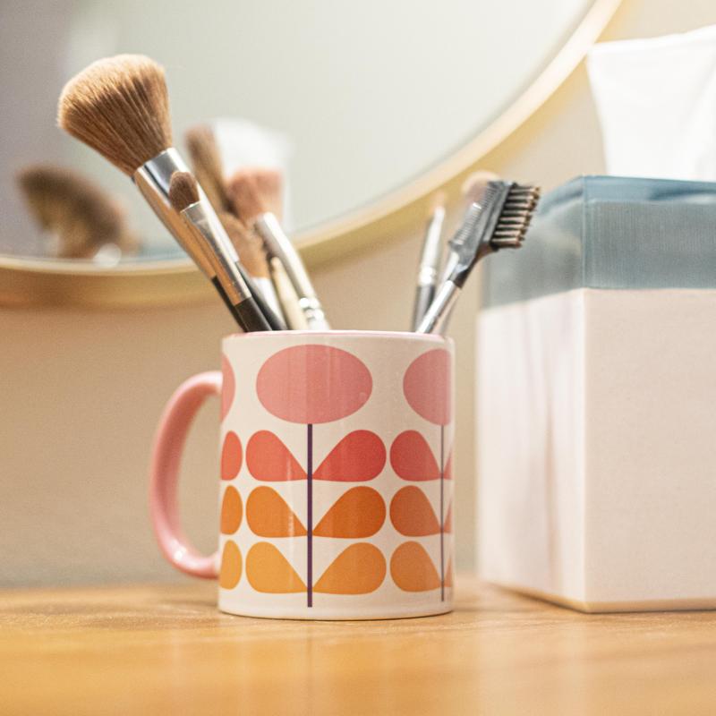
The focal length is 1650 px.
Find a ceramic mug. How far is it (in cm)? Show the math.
Location: (322, 476)
Edges: (314, 618), (333, 331)
Apparent size = sqrt((333 - 314)^2 + (618 - 331)^2) = 288 px
True size: about 9.6 cm
Distance = focal length * true size / apparent size = 1650 * 9.6 / 288 = 55.0 cm
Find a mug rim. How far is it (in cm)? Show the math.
Location: (345, 333)
Edges: (224, 336), (453, 340)
Apparent size = sqrt((453 - 224)^2 + (340 - 336)^2) = 229 px
True size: about 7.8 cm
Distance = focal length * true size / apparent size = 1650 * 7.8 / 229 = 56.2 cm
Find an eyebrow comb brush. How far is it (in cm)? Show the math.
Location: (481, 242)
Edges: (419, 331), (521, 184)
Apparent size = sqrt((521 - 419)^2 + (331 - 184)^2) = 179 px
True size: about 6.4 cm
Distance = focal length * true size / apparent size = 1650 * 6.4 / 179 = 59.0 cm
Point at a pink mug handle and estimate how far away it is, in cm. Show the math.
Location: (171, 474)
Edges: (174, 566), (182, 383)
Apparent size = sqrt((182 - 174)^2 + (566 - 383)^2) = 183 px
True size: about 6.7 cm
Distance = focal length * true size / apparent size = 1650 * 6.7 / 183 = 60.4 cm
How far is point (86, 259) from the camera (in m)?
0.645
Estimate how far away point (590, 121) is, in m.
0.718
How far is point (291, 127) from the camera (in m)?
0.674
